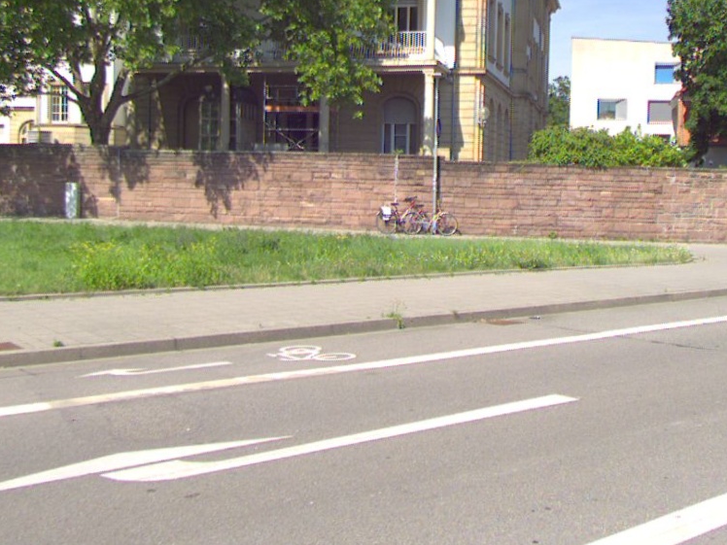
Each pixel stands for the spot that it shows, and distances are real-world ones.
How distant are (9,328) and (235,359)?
2399mm

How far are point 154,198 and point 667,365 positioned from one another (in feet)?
79.1

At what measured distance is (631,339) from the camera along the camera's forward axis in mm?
10957

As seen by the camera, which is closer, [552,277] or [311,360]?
[311,360]

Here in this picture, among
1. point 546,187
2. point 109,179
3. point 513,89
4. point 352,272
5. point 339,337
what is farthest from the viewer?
point 513,89

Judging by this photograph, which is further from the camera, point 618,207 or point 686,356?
point 618,207

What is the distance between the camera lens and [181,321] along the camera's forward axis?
10.5 meters

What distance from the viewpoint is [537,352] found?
9826mm

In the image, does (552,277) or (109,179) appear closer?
(552,277)

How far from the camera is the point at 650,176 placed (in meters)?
29.2

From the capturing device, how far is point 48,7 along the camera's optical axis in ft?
96.5

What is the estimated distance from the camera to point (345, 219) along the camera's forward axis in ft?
96.5

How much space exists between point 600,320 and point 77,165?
23216 mm

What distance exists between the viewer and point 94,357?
357 inches

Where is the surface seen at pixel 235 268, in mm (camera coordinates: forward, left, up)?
(15230, 2021, 65)

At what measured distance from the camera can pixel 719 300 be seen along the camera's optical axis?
50.0 ft

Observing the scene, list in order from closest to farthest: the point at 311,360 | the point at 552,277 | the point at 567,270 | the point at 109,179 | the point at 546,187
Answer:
the point at 311,360 < the point at 552,277 < the point at 567,270 < the point at 546,187 < the point at 109,179

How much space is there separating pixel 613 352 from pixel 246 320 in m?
3.94

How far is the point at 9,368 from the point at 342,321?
3.89 meters

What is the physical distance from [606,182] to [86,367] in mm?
22989

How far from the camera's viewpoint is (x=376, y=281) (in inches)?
586

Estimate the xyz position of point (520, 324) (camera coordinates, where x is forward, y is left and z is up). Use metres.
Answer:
(11.87, -1.92, -0.61)

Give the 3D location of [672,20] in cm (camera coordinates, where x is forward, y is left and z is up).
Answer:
(3881, -1258, 989)
